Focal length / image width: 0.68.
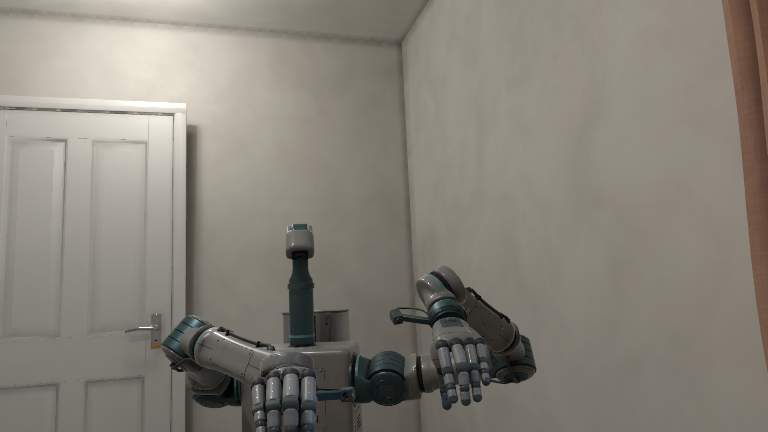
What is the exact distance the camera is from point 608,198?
1.31 metres

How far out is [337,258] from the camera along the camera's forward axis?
2705 mm

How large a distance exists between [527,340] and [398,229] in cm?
166.2

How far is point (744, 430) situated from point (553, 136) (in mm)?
864

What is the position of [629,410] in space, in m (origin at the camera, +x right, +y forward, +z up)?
(0.578, 1.249, -0.458)

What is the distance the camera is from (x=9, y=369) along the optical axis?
7.138ft

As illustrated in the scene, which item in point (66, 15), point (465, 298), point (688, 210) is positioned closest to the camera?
point (465, 298)

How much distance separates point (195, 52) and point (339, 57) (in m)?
0.73

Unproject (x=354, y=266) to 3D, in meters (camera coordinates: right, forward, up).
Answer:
(-0.152, 2.722, -0.259)

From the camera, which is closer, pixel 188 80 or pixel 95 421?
pixel 95 421

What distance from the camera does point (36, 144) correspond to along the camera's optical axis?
2325 mm

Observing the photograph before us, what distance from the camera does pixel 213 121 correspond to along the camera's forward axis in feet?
8.66

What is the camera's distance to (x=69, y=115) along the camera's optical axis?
236.7cm

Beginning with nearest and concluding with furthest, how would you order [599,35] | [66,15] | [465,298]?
[465,298]
[599,35]
[66,15]

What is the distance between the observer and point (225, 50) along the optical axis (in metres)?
2.70

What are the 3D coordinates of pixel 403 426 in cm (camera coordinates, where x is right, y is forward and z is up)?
(9.8, 267.4, -106.2)

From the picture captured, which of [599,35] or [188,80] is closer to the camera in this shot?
[599,35]

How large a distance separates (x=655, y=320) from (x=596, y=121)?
51.1cm

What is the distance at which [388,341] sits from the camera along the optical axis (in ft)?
8.90

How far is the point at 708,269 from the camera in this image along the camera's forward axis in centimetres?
103.5

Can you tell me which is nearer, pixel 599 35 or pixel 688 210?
pixel 688 210

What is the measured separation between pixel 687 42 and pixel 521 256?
2.703ft

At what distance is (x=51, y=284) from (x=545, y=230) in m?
2.04
